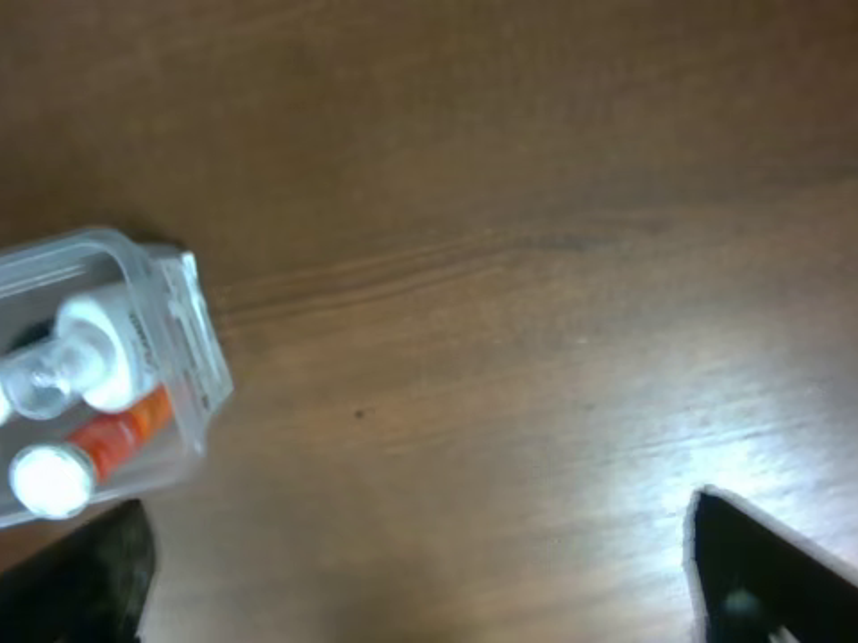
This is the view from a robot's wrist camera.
Taking max over x of the image's centre point and the white cap near (52, 470), which would be picked, the object or the centre?
(a) the centre
(b) the object
Answer: a
Could the gripper sweep through the whole right half of the photo and hit the white cap near (52, 470)?
(a) yes
(b) no
Answer: b
